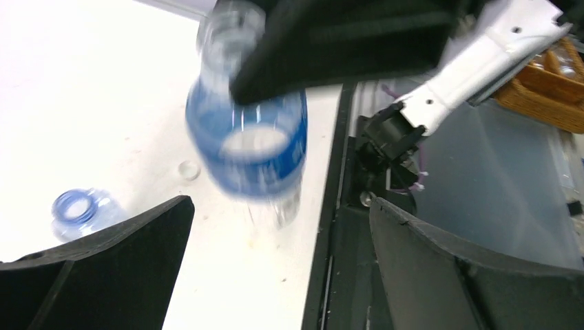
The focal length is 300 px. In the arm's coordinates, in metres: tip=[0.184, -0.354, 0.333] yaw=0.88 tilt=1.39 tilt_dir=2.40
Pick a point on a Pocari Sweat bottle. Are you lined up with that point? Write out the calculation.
Pocari Sweat bottle: at (250, 137)
Going straight down, the gripper lands at: (234, 284)
Gap right in the picture ≈ -0.020 m (measured in the arm's xy plane; from this camera angle, the point appears right of the landing spot)
Gap up in the picture ≈ 0.019 m
Picture right, in the arm's axes = (cos(yaw), sin(yaw)) = (cos(0.88), sin(0.88)) = (0.637, 0.771)
Picture up, in the arm's axes = (-sin(yaw), cos(yaw)) = (-0.771, 0.637)
Move = gap right * picture right + gap up * picture up = -0.020 * (0.637, 0.771) + 0.019 * (-0.771, 0.637) = (-0.027, -0.003) m
Target = tip + move = (0.184, -0.354) + (-0.027, -0.003) = (0.157, -0.357) m
Distance to move = sqrt((-0.027)^2 + (-0.003)^2) = 0.027 m
Lined up (within 0.02 m)? 0.027 >= 0.02, so no
